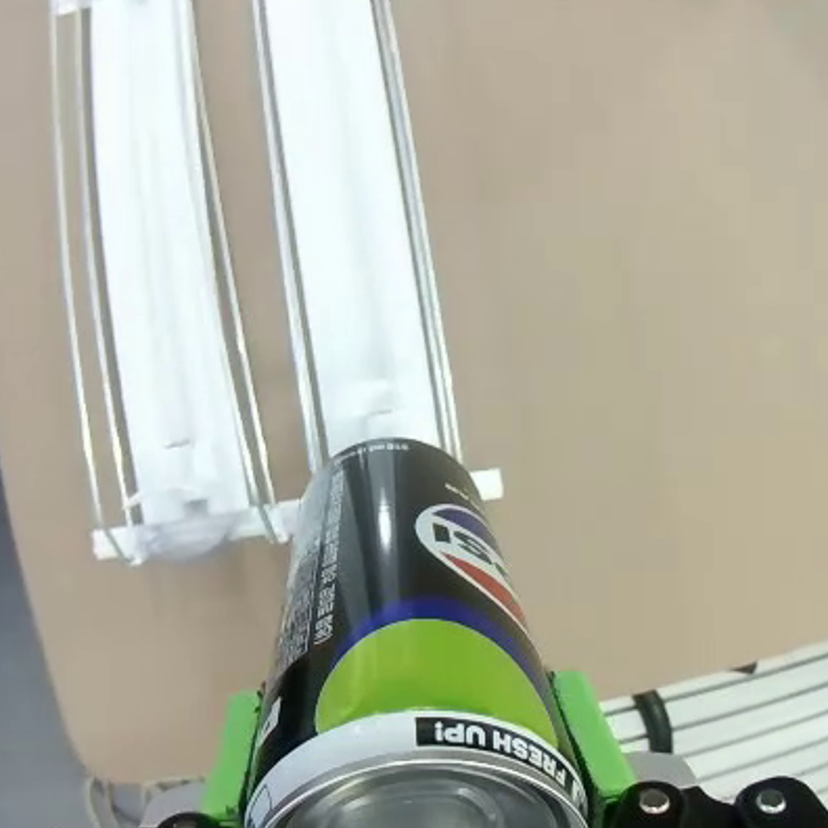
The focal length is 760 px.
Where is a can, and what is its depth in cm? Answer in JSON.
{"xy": [417, 826], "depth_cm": 9.6}
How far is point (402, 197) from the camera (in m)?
0.425
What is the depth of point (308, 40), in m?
0.407
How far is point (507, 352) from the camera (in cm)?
44.4
